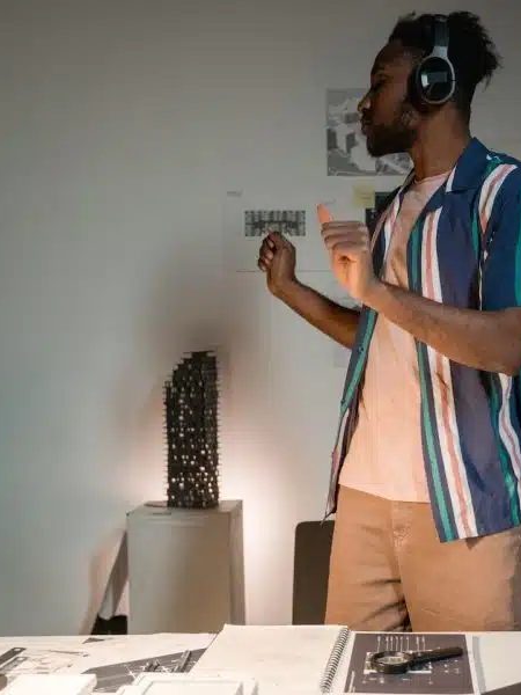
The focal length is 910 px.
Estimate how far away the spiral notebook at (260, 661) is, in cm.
142.2
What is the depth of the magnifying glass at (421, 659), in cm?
139.2
